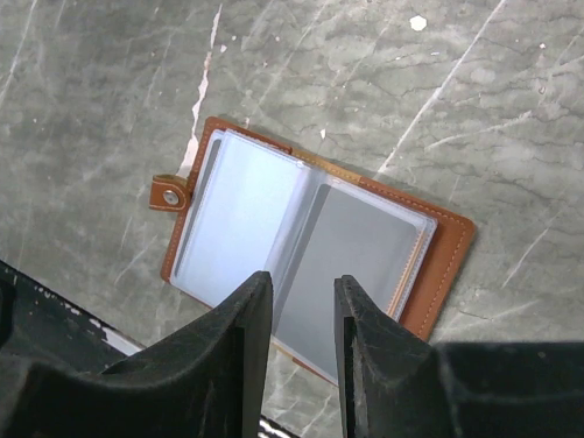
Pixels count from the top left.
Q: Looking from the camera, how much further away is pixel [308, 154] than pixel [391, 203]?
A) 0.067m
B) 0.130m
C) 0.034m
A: C) 0.034m
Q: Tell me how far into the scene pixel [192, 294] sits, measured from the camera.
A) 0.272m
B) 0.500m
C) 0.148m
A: A) 0.272m
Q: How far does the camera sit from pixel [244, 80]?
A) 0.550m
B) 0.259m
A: B) 0.259m
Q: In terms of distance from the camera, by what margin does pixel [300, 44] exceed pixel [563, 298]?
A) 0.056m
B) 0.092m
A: A) 0.056m
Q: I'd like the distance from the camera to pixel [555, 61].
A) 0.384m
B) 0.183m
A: B) 0.183m
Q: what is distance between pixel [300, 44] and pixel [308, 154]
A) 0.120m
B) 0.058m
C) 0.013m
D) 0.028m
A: B) 0.058m
